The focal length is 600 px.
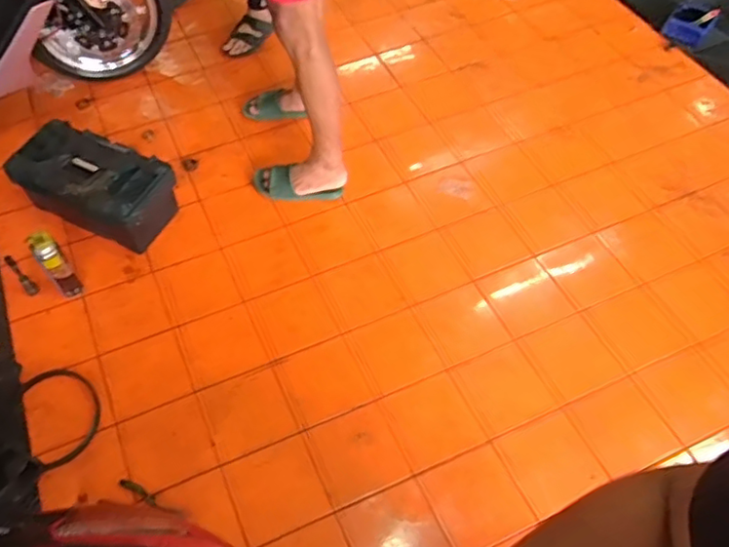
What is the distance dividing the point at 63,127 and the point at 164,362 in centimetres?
82.7

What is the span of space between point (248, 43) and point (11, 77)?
807 millimetres

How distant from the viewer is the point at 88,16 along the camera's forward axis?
1839mm

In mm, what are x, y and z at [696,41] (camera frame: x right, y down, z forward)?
(1204, -846, 2298)

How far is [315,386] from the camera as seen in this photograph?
1.479 metres

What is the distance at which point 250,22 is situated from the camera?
2211 millimetres

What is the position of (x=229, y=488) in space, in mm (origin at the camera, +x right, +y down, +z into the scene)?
(-312, 493, 1337)

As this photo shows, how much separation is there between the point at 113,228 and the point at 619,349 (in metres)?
1.441

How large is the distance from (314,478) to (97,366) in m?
0.639

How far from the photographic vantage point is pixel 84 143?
5.487 feet

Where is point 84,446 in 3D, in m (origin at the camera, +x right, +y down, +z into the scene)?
(-0.666, 0.410, 1.355)

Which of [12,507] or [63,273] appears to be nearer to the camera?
[12,507]

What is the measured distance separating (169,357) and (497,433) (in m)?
0.837

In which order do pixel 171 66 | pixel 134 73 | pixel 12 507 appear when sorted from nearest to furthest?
pixel 12 507
pixel 134 73
pixel 171 66

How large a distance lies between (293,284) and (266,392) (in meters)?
0.327

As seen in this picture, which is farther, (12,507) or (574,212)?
(574,212)

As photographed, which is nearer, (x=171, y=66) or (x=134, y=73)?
(x=134, y=73)

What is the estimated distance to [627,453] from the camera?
1.429 metres

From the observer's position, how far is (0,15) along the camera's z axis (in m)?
1.659

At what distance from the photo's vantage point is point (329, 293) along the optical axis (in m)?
1.624

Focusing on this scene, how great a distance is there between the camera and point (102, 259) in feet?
5.377

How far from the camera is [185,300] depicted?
160.6cm

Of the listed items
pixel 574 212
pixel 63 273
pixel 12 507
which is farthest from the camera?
pixel 574 212
